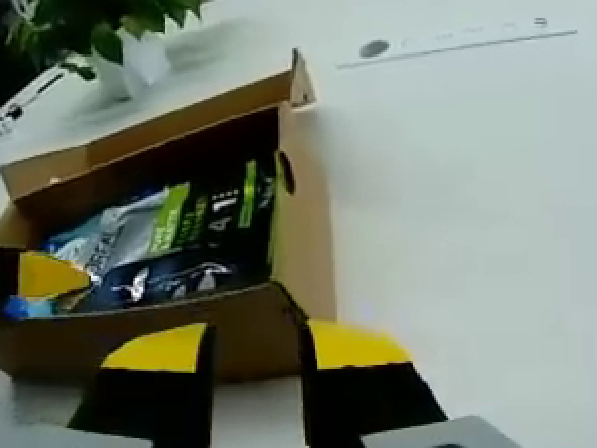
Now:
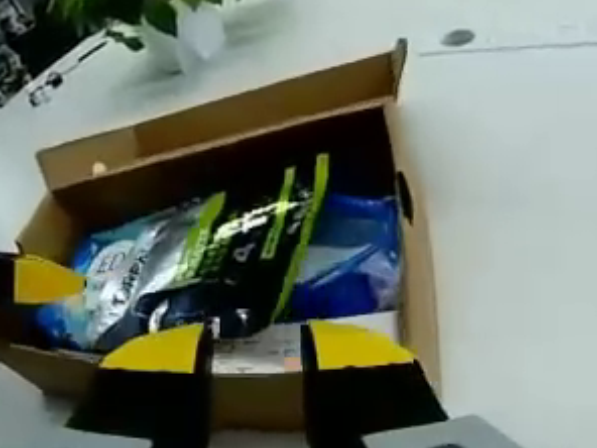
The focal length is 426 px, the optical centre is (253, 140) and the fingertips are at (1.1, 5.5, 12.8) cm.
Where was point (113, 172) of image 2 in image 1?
[67, 179]
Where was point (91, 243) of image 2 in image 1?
[50, 244]
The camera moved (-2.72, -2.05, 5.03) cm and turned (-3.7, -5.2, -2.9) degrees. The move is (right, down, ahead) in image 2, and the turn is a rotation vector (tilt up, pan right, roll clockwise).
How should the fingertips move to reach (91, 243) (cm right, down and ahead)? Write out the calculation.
Match in image 1: (50, 244)
Lens distortion: too large to triangulate
Depth by eye ≈ 34.5 cm
Right of the camera ≈ -14.1 cm
Down from the camera ≈ 8.9 cm
Offset = (right, down, depth) - fingertips = (-14.1, 8.9, 34.5) - (1.1, 5.5, 12.8) = (-15.2, 3.4, 21.7) cm
Would the fingertips close on that exact spot? no
